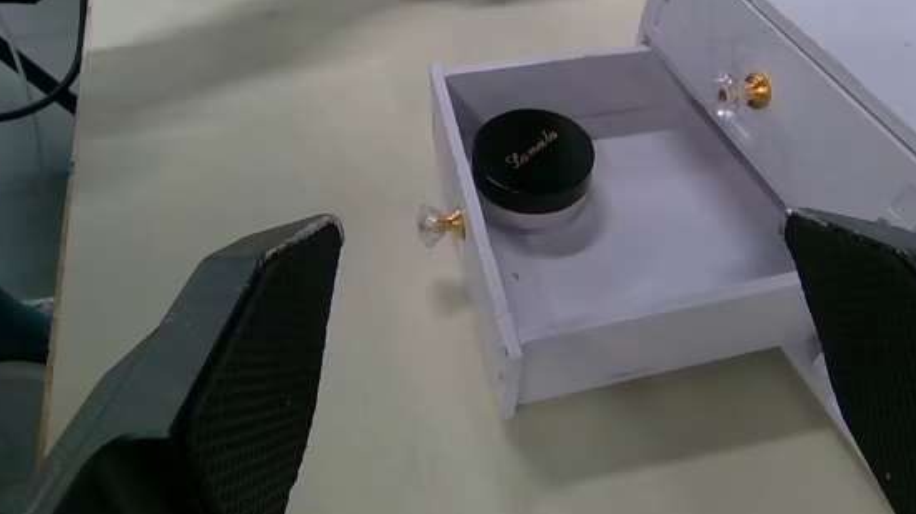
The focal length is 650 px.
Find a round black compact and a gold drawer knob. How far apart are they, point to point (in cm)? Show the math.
Round black compact: pixel (532, 155), depth ≈ 27.9 cm
Gold drawer knob: pixel (433, 222), depth ≈ 26.5 cm
Gap in the image plane ≈ 4.9 cm
Depth gap = 27.9 − 26.5 = 1.4 cm
Distance = √(gap in the image plane² + depth gap²) = √(4.9² + 1.4²) = 5.1 cm
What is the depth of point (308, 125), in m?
0.341
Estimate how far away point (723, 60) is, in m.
0.258
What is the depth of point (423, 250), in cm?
29.3
